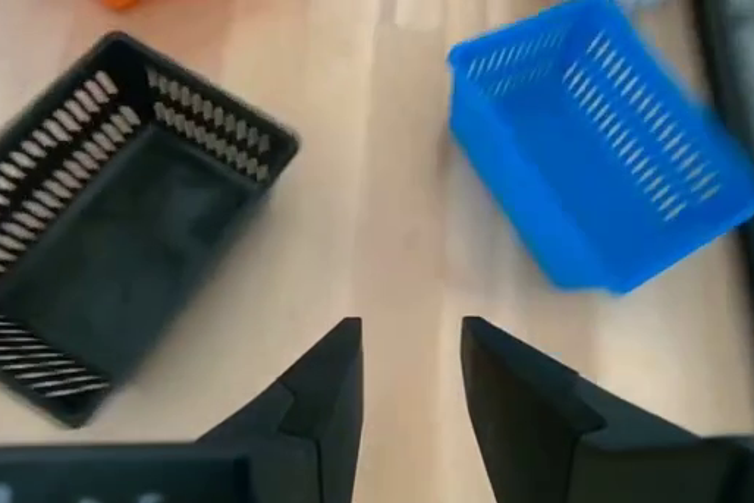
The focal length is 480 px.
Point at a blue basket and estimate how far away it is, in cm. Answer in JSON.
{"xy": [624, 181], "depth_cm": 30.2}
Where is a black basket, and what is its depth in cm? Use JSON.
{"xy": [66, 242], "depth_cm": 24.4}
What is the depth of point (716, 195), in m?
0.259
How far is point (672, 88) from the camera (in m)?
0.259
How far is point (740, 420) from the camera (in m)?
0.264
